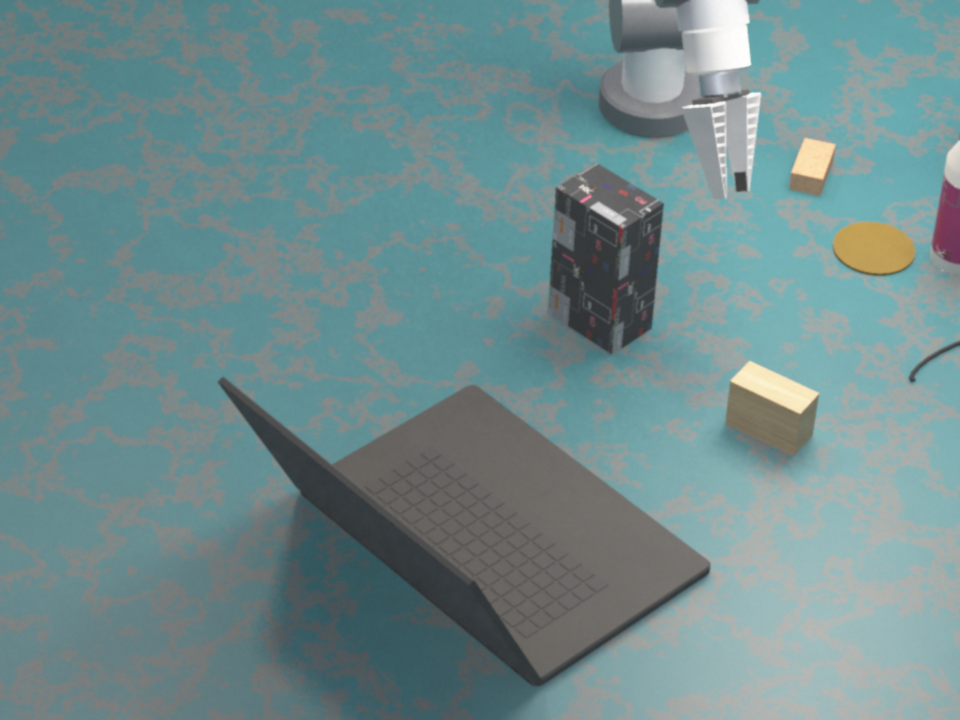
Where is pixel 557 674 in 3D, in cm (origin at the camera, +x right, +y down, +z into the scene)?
(7.5, 30.2, 272.3)

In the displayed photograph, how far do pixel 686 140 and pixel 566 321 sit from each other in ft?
1.241

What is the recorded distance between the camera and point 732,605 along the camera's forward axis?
2.806 m

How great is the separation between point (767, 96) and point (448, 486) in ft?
2.657

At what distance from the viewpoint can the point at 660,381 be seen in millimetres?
3054

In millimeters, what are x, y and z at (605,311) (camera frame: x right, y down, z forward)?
(135, -52, 3055)

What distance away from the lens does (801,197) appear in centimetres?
330.6

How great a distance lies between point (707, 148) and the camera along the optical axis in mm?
2940

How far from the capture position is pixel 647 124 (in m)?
3.368

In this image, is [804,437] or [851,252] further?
[851,252]

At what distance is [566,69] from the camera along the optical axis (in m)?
3.484

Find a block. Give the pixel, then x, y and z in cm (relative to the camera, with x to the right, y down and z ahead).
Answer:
(771, 408), at (30.4, 5.1, 295.2)

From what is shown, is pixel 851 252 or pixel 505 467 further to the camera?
pixel 851 252

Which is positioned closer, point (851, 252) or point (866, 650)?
point (866, 650)

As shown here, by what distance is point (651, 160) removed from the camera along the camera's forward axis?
3350 mm

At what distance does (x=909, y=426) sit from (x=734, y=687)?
0.434 meters

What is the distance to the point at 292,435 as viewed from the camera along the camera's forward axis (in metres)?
2.662

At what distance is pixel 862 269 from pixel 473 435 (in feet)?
1.749
